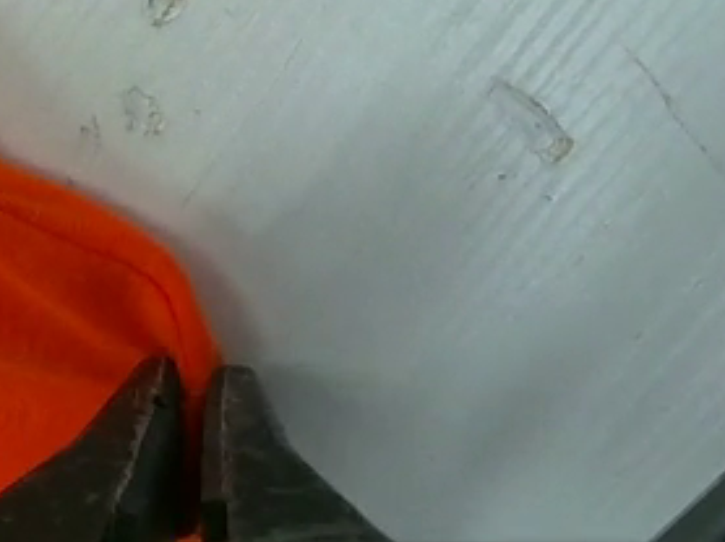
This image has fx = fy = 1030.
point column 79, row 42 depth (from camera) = 14 cm
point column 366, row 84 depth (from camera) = 14 cm
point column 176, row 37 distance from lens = 14 cm
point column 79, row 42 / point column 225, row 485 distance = 7 cm
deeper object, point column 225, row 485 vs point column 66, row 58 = point column 66, row 58
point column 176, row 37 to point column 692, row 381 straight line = 9 cm
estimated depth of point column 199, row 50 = 14 cm
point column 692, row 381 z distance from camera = 16 cm
